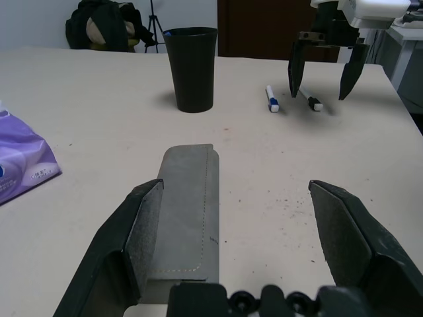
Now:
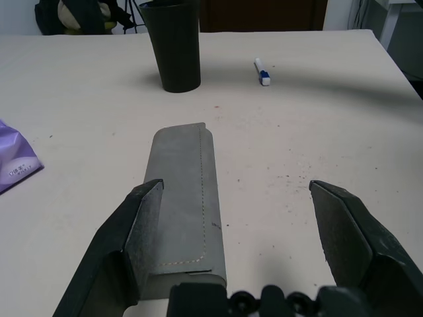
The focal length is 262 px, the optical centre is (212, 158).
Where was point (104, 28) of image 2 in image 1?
[127, 44]
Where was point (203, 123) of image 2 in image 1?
[211, 145]
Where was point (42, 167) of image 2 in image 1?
[60, 173]
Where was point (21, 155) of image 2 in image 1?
[44, 161]
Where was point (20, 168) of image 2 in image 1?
[41, 172]
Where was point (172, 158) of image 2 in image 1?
[179, 175]
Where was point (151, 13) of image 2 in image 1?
[172, 40]
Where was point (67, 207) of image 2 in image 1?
[80, 211]
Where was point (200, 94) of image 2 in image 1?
[212, 115]
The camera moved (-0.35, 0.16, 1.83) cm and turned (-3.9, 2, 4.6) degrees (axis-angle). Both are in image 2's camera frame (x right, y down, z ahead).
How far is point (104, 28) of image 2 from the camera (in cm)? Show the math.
Same point in image 1: (127, 44)
Lens distortion: small
Without the rotation = (127, 44) rotated by (3.9, -2, -4.6) degrees = (104, 28)
Disparity in x = 104 − 104 = 0 px, too small to triangulate
Estimated depth ≈ 213.1 cm
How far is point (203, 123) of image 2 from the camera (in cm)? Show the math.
Same point in image 1: (211, 145)
Lens distortion: small
Without the rotation = (211, 145) rotated by (3.9, -2, -4.6) degrees = (200, 128)
Disparity in y = 128 − 123 = 5 px, too small to triangulate
Estimated depth ≈ 25.9 cm
